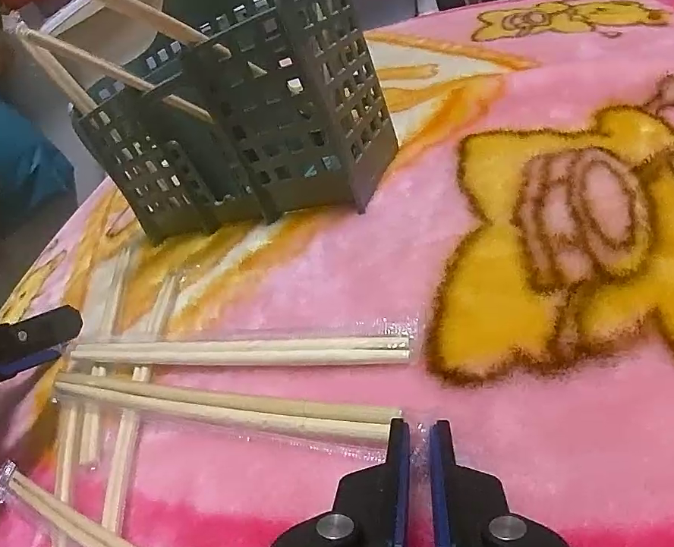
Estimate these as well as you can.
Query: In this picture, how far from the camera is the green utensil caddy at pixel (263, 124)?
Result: 21.7 cm.
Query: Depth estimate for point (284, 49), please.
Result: 18.3 cm.
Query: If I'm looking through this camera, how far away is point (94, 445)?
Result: 17.6 cm.
